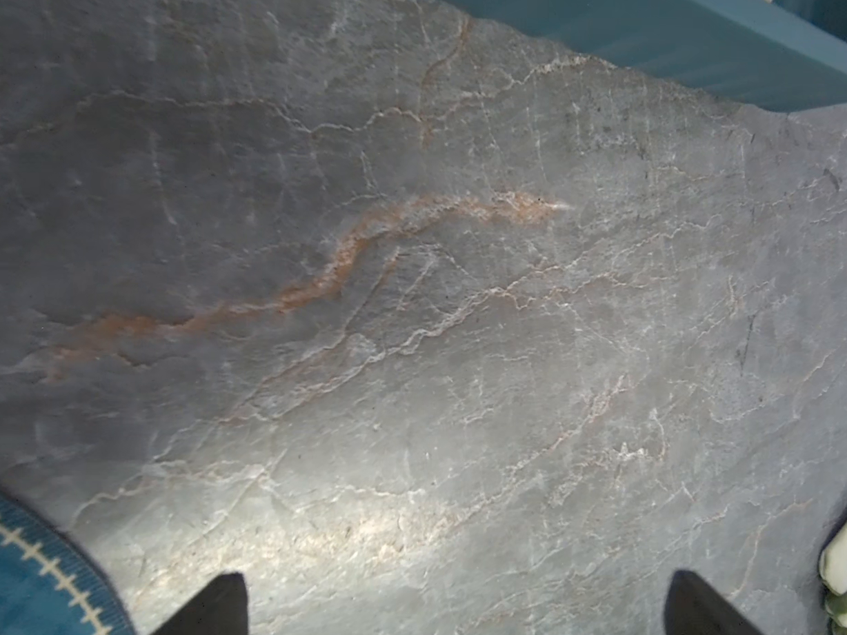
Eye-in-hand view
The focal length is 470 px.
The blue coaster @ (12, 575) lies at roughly 111mm from the camera.
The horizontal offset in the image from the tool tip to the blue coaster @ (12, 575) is 103mm left.
